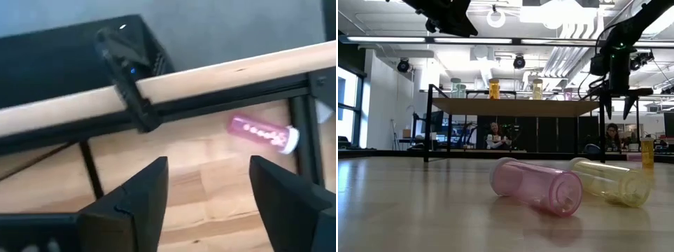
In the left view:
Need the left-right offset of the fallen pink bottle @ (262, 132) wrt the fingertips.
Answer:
6.3 centimetres right
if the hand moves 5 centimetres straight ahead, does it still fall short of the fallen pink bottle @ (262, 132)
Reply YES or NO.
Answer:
YES
